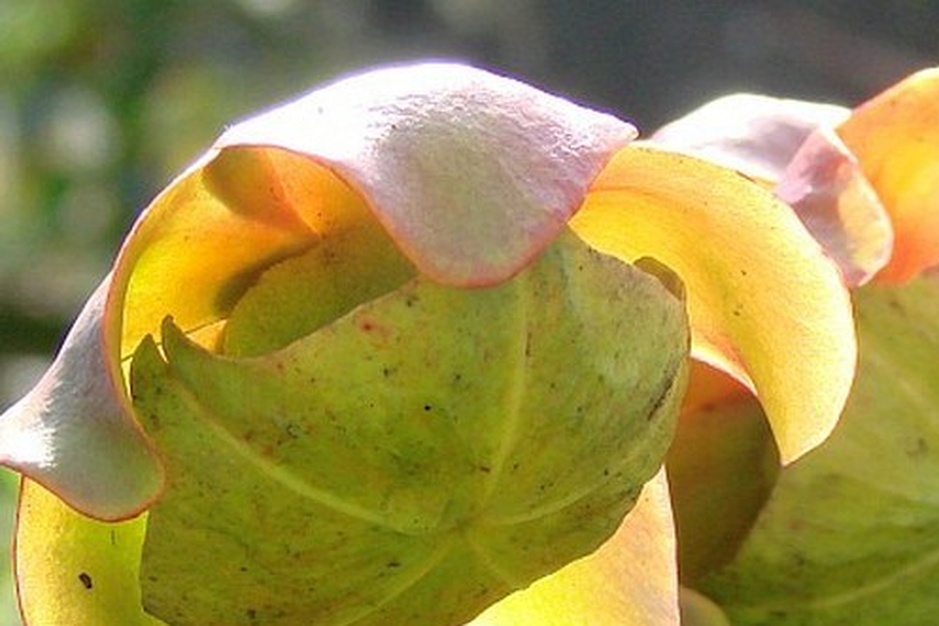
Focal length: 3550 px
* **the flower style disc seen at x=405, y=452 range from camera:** 7.8 inches
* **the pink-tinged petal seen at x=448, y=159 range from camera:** 7.4 inches
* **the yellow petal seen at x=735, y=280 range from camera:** 8.4 inches
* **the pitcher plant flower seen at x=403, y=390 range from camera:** 7.7 inches
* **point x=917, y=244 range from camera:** 9.6 inches
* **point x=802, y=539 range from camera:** 9.1 inches
